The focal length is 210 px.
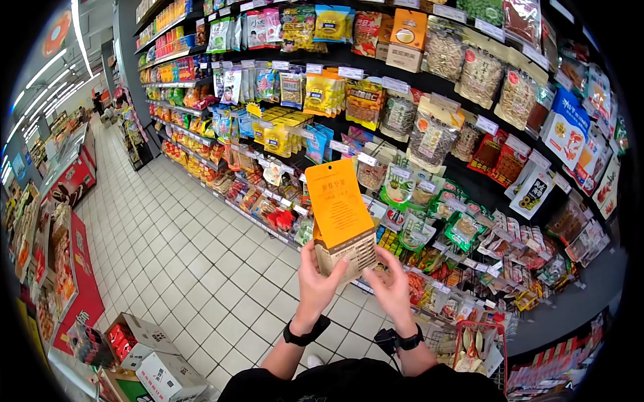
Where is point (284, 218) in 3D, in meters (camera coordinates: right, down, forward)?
(-0.263, 0.142, 1.598)

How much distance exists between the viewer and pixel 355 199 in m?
0.402

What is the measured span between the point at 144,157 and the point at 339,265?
3616 millimetres

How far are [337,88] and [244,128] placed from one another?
0.773m

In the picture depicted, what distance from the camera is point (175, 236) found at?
67.48 inches

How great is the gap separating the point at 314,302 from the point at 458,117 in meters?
0.719

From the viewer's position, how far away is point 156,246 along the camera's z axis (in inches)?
63.24

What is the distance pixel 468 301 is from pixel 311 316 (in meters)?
1.567

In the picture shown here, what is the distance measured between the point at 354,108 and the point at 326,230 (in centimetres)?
71.3

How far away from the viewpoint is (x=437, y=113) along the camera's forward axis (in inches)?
24.06

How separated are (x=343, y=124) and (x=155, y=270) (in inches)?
79.92

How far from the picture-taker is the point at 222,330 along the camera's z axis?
1206 millimetres

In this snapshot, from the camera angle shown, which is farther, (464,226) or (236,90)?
(236,90)

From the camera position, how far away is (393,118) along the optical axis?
0.822 metres

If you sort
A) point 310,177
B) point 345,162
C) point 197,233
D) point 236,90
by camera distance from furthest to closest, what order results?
point 197,233 → point 236,90 → point 345,162 → point 310,177

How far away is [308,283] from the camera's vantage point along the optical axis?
0.349 meters

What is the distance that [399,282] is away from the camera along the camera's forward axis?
33.1cm

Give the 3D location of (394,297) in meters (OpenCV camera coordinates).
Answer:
(0.134, 0.170, 0.320)

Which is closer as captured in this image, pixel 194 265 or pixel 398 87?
pixel 398 87

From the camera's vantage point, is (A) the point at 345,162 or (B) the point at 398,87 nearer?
(A) the point at 345,162

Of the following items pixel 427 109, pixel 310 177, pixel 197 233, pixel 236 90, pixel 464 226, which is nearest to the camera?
pixel 310 177

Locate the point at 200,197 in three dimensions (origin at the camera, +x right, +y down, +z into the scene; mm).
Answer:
(-1353, -31, 2117)

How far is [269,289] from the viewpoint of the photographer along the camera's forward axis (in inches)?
59.14
